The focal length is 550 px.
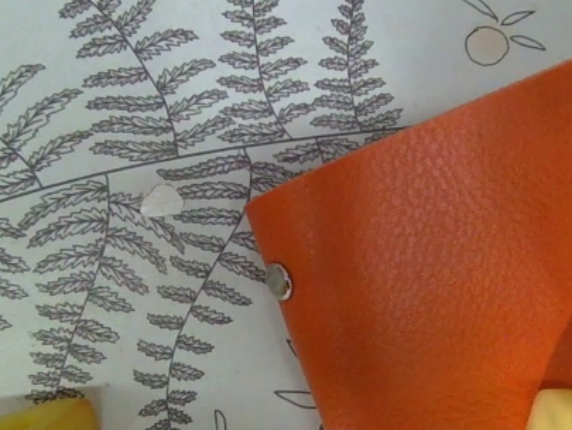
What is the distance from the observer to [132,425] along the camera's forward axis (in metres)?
0.10

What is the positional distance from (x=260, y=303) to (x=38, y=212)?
43 millimetres

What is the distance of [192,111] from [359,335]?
0.163 feet

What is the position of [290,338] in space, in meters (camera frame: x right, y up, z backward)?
(0.001, -0.022, -0.099)

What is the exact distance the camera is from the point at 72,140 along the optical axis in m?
0.10

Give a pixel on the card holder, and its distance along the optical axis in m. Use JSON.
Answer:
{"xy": [499, 289], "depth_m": 0.088}

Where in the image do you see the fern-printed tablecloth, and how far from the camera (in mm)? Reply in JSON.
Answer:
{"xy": [62, 161], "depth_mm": 100}

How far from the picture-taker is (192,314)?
0.324 ft

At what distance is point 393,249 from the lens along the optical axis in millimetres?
88

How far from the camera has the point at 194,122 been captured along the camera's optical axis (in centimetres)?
10.1

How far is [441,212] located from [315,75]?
1.39 inches

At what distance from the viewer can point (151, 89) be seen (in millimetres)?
101

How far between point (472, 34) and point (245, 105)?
0.05 metres

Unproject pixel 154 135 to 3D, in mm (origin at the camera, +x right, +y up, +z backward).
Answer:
(-24, 14, -101)

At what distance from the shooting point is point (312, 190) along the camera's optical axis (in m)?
0.09

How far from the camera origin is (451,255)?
88 mm
